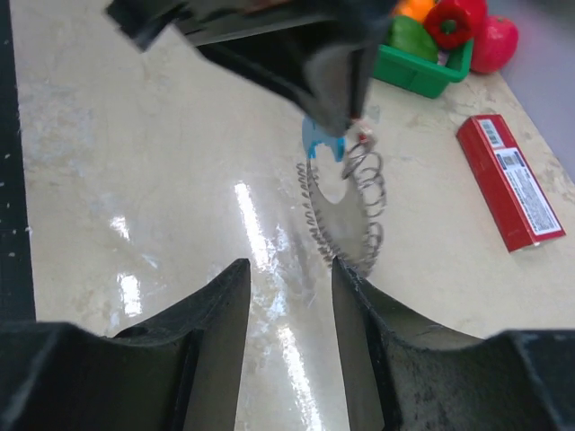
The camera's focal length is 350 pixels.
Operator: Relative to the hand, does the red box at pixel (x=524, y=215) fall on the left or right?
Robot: right
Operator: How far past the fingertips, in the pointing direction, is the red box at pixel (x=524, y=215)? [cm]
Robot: 19.6
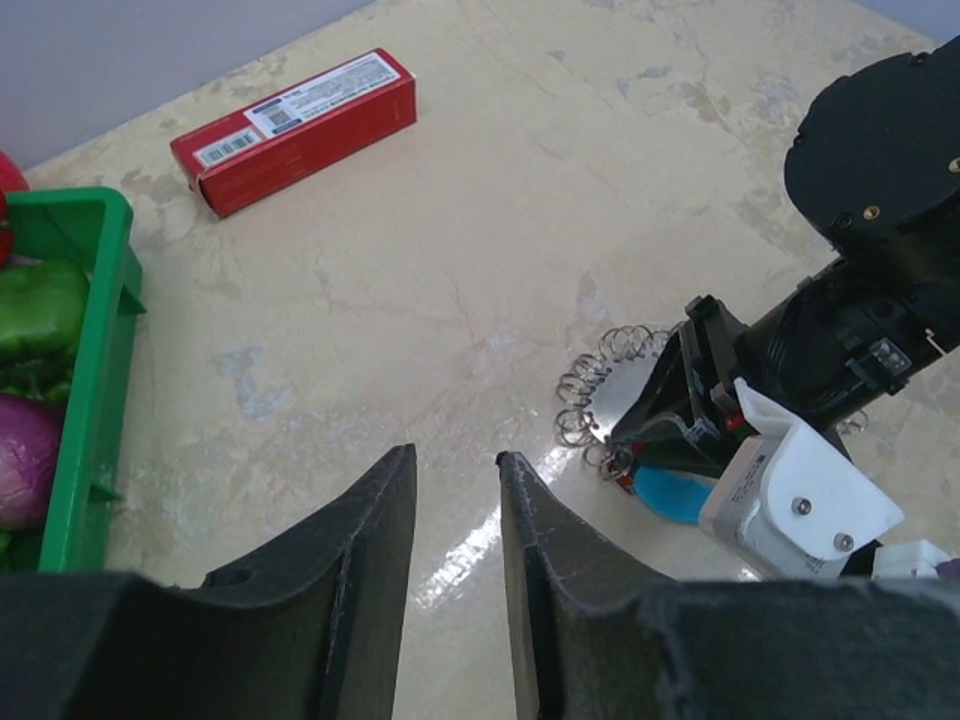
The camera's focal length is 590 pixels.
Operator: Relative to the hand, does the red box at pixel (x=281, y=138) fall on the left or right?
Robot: left
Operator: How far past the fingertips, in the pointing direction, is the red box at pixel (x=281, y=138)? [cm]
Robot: 32.3
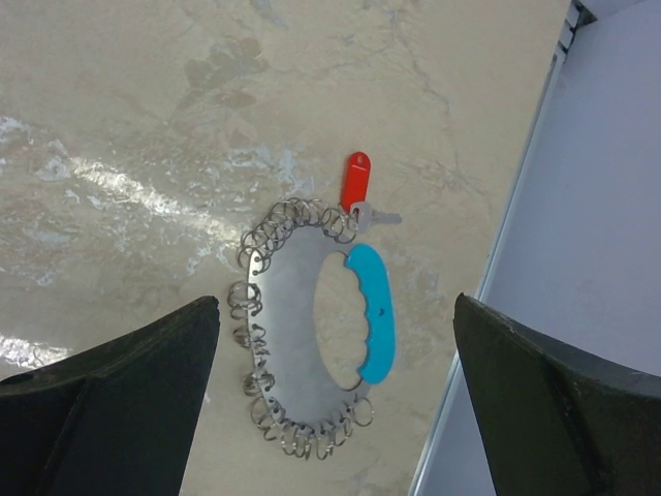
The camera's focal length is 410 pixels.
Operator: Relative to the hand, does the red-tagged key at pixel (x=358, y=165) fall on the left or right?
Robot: right
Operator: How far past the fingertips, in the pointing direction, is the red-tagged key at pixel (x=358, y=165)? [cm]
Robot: 17.8
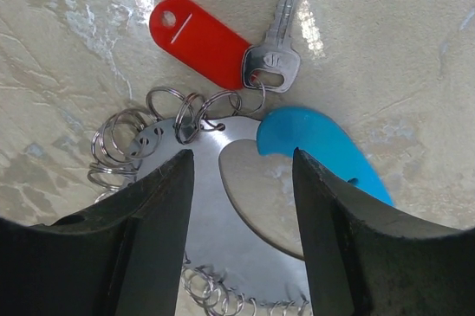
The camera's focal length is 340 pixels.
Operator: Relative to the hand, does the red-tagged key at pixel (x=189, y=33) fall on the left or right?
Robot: left
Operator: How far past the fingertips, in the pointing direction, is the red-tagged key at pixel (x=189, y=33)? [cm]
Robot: 2.8
